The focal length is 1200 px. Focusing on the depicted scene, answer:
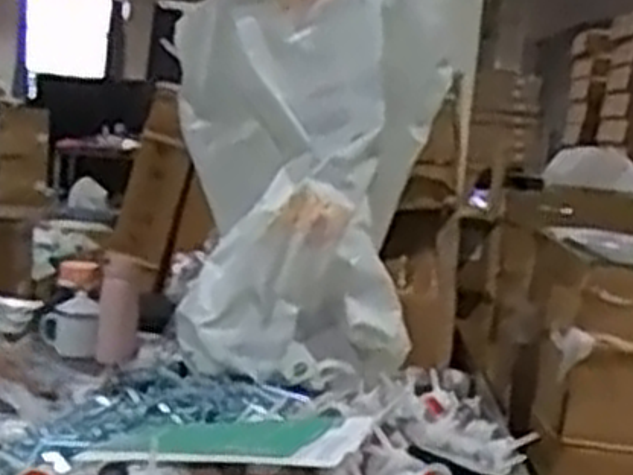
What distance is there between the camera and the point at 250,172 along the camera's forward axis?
1.860m

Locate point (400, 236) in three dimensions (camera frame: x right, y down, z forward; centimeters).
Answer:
(13.5, -0.1, 192.6)

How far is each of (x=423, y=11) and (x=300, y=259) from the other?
1.326ft

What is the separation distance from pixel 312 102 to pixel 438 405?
1.782 ft

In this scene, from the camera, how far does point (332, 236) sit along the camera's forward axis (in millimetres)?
1705

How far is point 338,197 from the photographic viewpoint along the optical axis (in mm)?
1688

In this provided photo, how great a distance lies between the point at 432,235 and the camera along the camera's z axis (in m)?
1.936

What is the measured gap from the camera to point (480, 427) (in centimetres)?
147.2

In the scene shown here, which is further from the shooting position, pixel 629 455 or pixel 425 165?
pixel 425 165

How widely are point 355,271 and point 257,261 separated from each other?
5.65 inches

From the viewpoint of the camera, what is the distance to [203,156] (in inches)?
73.30

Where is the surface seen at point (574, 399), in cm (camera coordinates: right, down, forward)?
(36.3, 22.7, 166.9)

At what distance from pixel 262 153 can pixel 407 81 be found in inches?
9.81

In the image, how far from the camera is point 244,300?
5.545 ft

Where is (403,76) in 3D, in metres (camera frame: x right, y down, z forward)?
(0.129, -0.235, 1.780)

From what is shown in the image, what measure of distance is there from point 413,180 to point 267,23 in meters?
0.325

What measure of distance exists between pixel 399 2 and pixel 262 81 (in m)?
0.235

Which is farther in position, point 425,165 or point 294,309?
point 425,165

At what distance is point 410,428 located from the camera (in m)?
1.392

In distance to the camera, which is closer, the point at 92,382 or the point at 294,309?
the point at 294,309

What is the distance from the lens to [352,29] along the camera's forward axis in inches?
70.48
